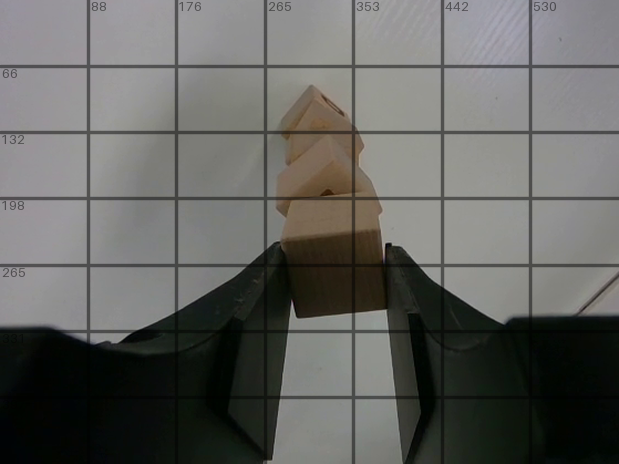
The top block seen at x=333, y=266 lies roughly 0.6 inches from the fingertips.
